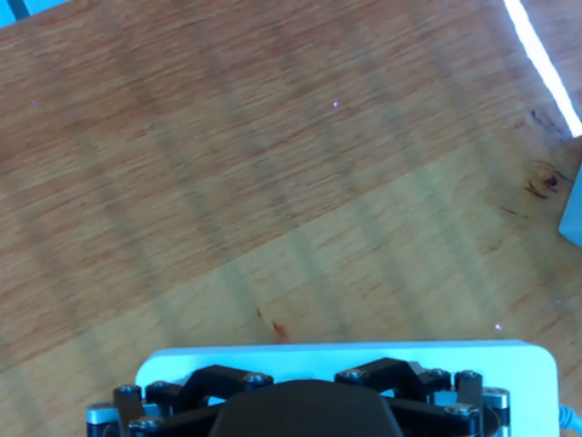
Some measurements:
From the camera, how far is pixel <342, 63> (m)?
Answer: 0.313 meters.
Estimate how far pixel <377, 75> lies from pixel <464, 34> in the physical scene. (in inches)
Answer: 2.3 inches.
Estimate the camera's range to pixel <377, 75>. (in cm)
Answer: 31.4 centimeters.
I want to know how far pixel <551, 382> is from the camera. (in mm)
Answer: 273 millimeters.
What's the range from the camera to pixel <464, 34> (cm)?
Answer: 32.1 centimeters.
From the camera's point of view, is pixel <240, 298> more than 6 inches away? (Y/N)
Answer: Y.
